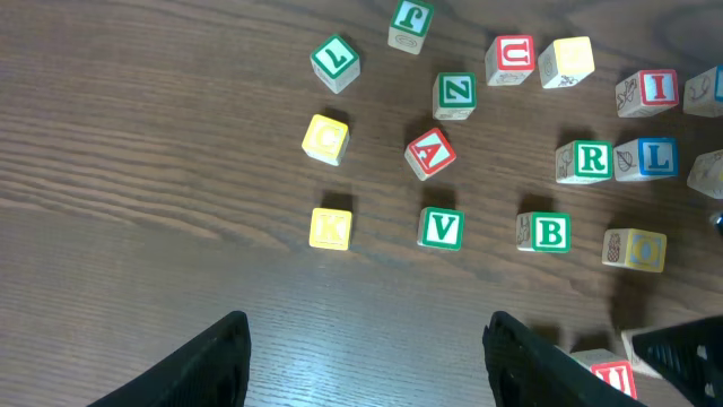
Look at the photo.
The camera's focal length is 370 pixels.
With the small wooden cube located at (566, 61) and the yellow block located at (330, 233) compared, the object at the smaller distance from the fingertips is the yellow block.
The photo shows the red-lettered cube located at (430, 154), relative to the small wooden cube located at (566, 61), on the left.
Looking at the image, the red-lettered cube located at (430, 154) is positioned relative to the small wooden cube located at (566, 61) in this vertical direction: down.
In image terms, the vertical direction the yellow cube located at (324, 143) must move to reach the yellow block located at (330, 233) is down.
